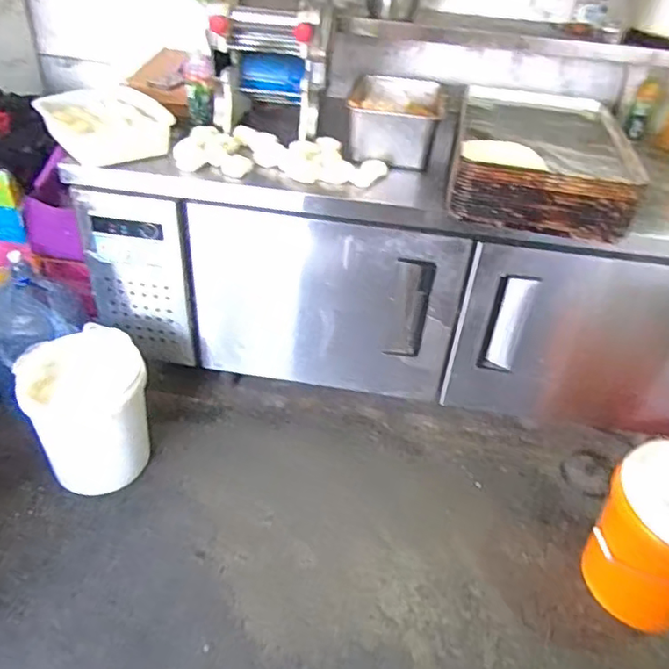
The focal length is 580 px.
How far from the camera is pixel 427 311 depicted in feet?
5.262

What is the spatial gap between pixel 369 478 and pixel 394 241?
28.16 inches

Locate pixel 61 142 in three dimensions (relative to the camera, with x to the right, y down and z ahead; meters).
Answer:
(-0.730, -0.514, 1.554)

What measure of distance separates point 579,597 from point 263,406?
1.078 m

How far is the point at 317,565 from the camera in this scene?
4.934 feet

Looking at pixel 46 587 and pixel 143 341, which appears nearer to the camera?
pixel 46 587

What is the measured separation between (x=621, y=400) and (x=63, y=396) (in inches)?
67.58

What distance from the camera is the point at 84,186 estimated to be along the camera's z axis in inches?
61.67

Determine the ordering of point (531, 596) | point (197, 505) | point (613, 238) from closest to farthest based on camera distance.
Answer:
point (613, 238), point (531, 596), point (197, 505)

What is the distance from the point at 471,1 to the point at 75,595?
79.87 inches

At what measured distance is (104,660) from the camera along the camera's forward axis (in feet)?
4.122

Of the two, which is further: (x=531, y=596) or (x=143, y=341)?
(x=143, y=341)

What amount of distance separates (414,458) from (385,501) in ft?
0.684

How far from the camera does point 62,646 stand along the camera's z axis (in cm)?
126.6

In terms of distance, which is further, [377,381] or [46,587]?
[377,381]

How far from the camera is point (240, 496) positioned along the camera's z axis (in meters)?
1.666

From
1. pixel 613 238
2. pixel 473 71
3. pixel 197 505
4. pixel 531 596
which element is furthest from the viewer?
pixel 473 71

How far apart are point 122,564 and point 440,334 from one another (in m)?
1.028

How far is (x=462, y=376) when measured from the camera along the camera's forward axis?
1.722 metres

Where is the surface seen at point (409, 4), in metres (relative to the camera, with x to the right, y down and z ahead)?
(0.225, -0.986, 1.735)

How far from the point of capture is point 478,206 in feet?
4.347

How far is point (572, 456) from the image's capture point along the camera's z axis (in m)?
1.895

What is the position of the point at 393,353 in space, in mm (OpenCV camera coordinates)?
(173, 55, 1701)
